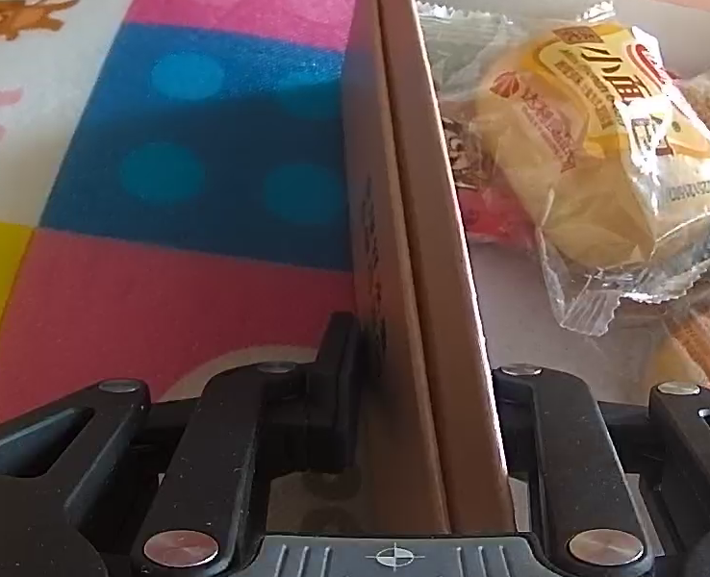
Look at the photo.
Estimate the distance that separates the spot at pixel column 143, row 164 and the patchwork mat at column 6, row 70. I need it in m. 0.070
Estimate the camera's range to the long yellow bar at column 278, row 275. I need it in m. not in frame
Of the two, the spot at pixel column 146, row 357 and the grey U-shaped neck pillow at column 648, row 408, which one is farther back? not visible
